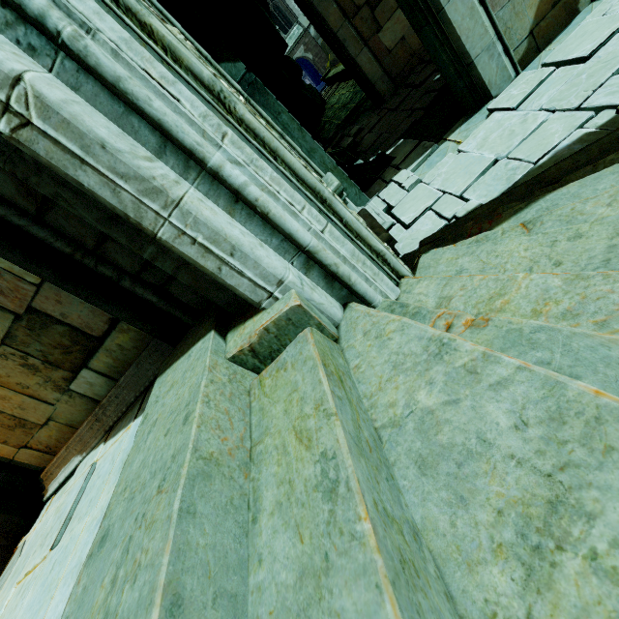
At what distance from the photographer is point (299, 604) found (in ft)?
2.82

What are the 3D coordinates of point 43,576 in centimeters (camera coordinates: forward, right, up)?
(234, -201, -202)

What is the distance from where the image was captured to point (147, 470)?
4.85 ft

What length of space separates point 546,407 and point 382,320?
84 centimetres

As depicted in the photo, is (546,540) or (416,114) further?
(416,114)

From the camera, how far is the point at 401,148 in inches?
277

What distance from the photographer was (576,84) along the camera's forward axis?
3.96 meters

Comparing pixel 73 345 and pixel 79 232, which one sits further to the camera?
pixel 73 345

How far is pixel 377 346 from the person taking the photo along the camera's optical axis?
5.18ft

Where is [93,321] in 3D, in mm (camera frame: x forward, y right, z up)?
(3115, -2176, -122)

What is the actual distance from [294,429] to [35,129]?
163 cm

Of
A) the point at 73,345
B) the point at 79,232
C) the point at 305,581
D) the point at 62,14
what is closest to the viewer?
the point at 305,581

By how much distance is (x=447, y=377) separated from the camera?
1.19 metres

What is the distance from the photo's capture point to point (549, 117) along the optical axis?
4.07 m

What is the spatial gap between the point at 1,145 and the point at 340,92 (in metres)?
21.8

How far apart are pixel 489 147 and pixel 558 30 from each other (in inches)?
104

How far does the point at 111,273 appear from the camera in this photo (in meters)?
2.19

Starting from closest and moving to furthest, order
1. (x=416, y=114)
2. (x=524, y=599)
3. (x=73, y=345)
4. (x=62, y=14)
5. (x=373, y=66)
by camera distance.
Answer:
(x=524, y=599), (x=62, y=14), (x=73, y=345), (x=416, y=114), (x=373, y=66)

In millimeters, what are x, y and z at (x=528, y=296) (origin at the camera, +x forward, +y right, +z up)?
(1624, 1150, 69)

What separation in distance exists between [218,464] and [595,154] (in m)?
4.08

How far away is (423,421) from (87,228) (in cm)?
226

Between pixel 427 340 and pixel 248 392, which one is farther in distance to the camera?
pixel 248 392

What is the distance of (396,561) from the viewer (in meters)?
0.79
